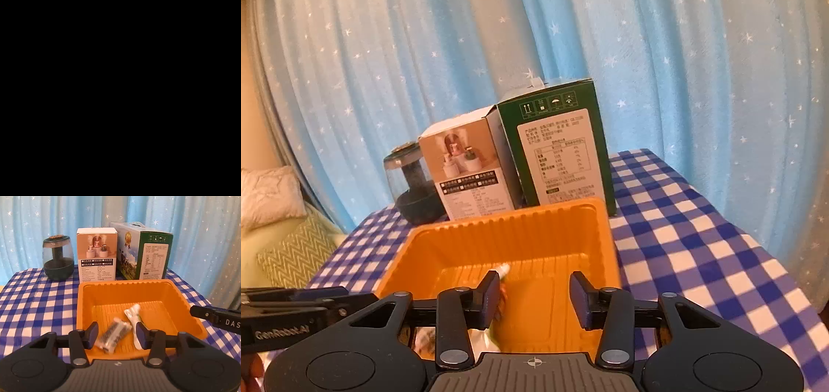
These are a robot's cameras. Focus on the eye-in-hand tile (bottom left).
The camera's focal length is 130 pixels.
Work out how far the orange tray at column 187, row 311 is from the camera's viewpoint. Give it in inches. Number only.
11.6
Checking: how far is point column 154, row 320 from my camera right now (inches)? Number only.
13.1
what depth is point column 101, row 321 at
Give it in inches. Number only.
12.6
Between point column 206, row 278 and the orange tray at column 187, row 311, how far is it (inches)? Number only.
28.8
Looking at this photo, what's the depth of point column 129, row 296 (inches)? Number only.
14.4
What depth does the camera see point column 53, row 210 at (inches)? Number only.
20.5
